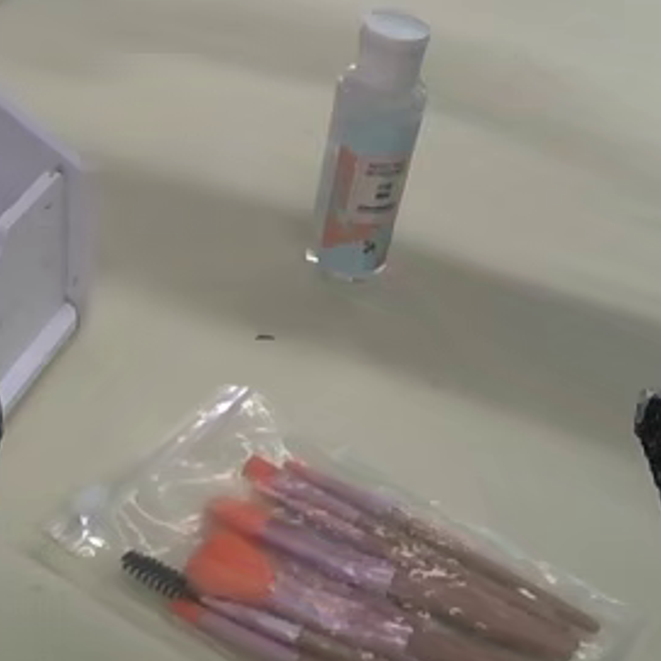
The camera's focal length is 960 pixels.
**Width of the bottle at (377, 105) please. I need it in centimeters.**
Somewhere near 3.1 centimetres.

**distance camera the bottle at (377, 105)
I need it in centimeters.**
The bottle at (377, 105) sits about 33.0 centimetres away.

